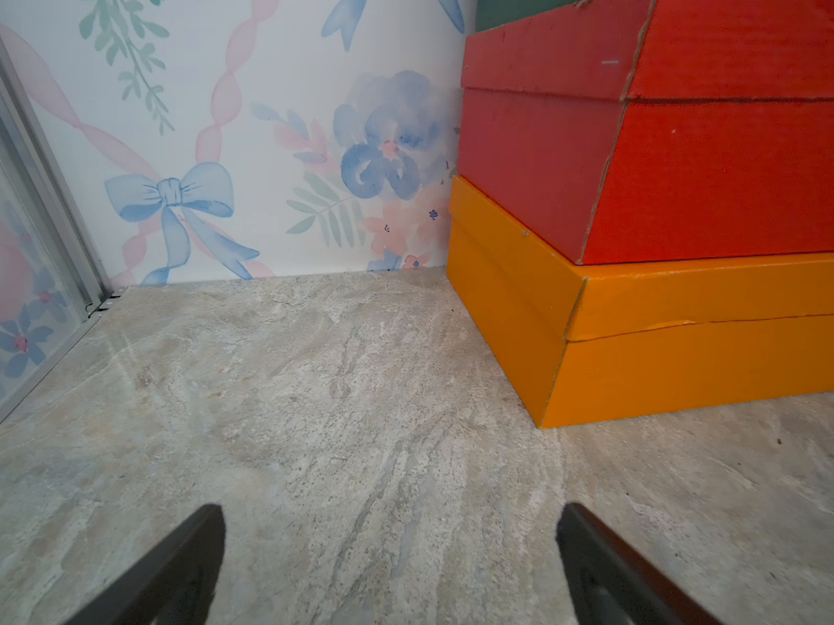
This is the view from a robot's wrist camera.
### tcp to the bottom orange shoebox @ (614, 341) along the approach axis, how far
12.6 centimetres

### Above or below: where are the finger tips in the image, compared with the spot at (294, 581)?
Above

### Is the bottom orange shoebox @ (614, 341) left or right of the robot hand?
Right

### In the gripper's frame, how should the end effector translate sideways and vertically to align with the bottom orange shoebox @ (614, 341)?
Right 13.7 centimetres / down 2.3 centimetres

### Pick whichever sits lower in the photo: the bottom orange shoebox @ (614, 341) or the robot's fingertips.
The robot's fingertips

